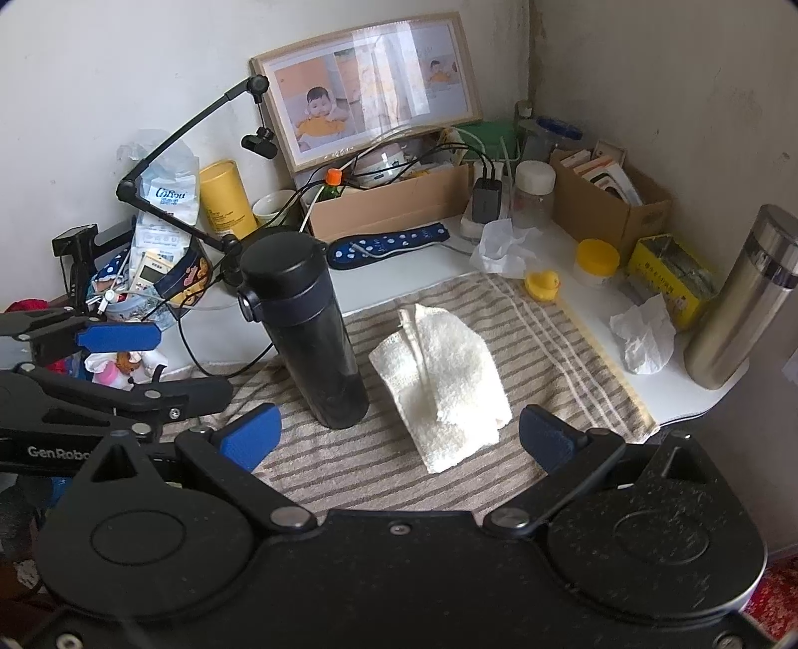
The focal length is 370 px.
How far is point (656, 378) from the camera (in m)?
0.38
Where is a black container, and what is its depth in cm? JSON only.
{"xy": [287, 291], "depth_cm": 24.0}
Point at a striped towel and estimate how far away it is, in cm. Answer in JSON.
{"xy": [369, 465], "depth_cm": 35.3}
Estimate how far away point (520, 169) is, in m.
0.54
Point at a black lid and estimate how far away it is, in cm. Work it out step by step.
Pixel: (278, 266)
Edges: (243, 278), (324, 251)
Span in the image = √((324 - 243)² + (278 - 251)²) = 85 px
Physical span ≈ 5.9 cm
Distance = focal length × physical span / span in the image = 370 × 5.9 / 85 = 25.7 cm
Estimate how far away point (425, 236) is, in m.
0.59
